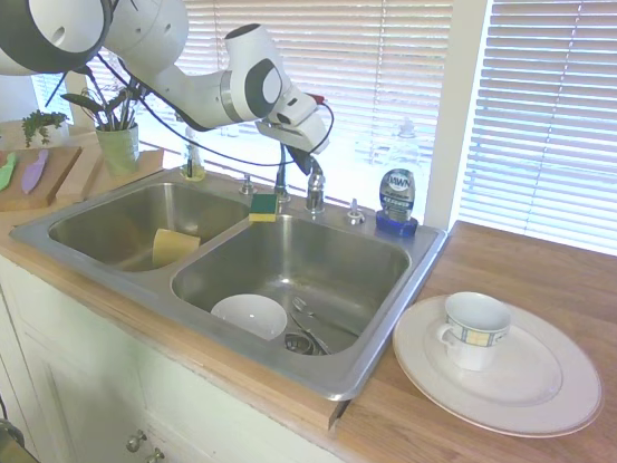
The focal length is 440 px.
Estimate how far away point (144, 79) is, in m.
0.642
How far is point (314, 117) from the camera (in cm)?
81.1
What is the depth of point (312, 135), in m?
0.812
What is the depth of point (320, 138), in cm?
82.2
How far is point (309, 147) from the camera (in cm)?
84.3
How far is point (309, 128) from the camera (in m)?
0.806
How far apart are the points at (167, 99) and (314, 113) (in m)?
0.269
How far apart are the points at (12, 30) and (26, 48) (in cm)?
1.5
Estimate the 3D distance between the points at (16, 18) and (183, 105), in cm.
40.5
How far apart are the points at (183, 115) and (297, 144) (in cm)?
23.6
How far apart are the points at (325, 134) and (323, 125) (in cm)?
1.8
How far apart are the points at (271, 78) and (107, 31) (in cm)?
37.0
